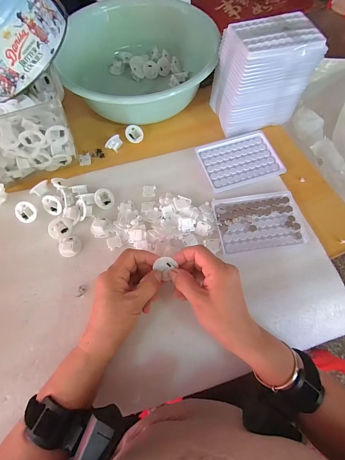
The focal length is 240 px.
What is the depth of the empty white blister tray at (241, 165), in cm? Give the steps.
Endpoints: (204, 171), (274, 150)
Real size ≈ 12.7 cm
Size in pixels = √((274 - 204)² + (171 - 150)²) = 73 px
Distance from the camera = focal length × real size / size in pixels = 240 × 12.7 / 73 = 41.8 cm
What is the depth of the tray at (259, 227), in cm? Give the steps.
Endpoints: (218, 228), (302, 215)
Real size ≈ 13.1 cm
Size in pixels = √((302 - 218)² + (228 - 215)²) = 85 px
Distance from the camera = focal length × real size / size in pixels = 240 × 13.1 / 85 = 37.0 cm
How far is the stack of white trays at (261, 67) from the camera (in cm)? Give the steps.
Endpoints: (267, 17), (266, 126)
Real size ≈ 18.7 cm
Size in pixels = √((267 - 266)² + (126 - 17)²) = 109 px
Distance from the camera = focal length × real size / size in pixels = 240 × 18.7 / 109 = 41.2 cm
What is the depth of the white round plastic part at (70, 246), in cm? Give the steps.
Endpoints: (58, 246), (81, 246)
Real size ≈ 3.5 cm
Size in pixels = 81 - 58 = 23 px
Distance from the camera = focal length × real size / size in pixels = 240 × 3.5 / 23 = 36.5 cm
